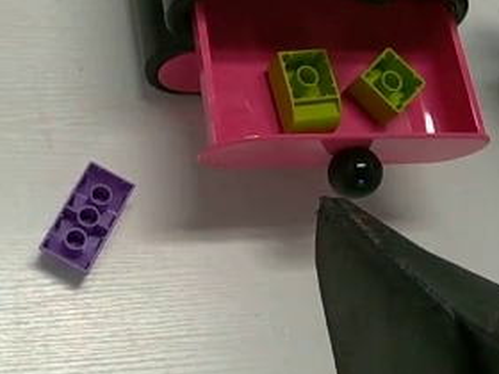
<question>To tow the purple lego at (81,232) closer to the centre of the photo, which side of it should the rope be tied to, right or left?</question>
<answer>Right</answer>
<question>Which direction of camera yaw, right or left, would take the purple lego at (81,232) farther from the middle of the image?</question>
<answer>Right</answer>
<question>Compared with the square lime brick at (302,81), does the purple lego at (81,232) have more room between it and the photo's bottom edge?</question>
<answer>No</answer>
